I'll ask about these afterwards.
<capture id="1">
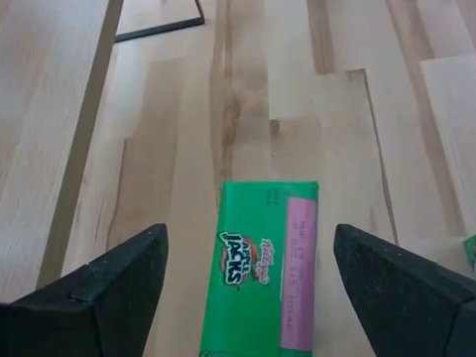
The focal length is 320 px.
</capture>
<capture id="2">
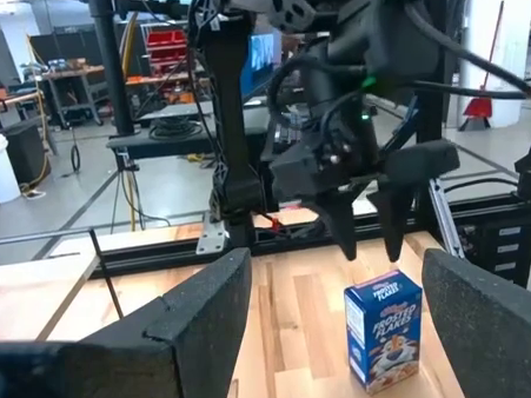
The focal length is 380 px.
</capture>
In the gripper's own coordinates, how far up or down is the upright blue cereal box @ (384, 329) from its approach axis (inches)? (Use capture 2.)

down 8.1

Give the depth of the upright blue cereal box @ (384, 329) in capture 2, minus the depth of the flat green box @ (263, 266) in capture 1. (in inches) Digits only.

10.8

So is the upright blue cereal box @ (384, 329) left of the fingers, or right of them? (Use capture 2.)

right

